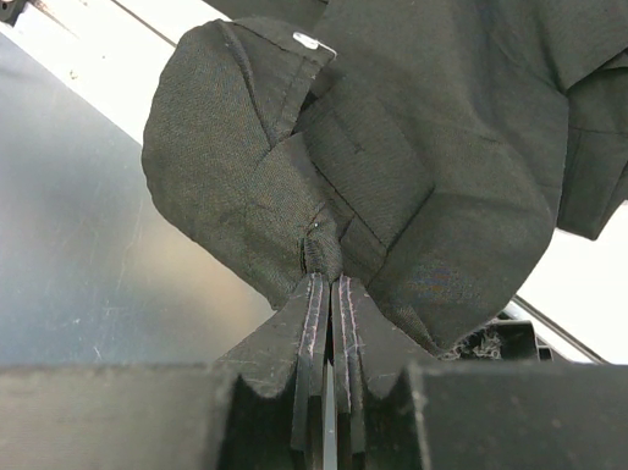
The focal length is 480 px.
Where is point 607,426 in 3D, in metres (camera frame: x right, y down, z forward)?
(0.018, 0.012, 0.030)

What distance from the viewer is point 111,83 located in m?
0.439

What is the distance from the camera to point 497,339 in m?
0.250

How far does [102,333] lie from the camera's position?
0.482 meters

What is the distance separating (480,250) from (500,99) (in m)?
0.130

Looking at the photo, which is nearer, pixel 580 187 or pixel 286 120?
pixel 286 120

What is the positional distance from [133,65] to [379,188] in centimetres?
31.0

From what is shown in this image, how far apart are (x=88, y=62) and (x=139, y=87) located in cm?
6.0

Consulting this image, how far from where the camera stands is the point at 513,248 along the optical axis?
0.772 feet

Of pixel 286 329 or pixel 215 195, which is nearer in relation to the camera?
pixel 286 329

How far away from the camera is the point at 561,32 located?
0.988 feet

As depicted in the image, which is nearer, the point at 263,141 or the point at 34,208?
the point at 263,141

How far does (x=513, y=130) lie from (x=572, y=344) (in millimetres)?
169

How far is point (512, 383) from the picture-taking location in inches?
1.24

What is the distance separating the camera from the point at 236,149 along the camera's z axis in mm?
157

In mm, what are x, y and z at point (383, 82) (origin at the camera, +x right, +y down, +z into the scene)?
(40, -89, 276)

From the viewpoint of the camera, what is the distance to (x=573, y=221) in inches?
13.05

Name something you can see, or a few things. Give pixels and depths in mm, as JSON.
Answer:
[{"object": "black shirt", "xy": [433, 121], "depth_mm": 260}]
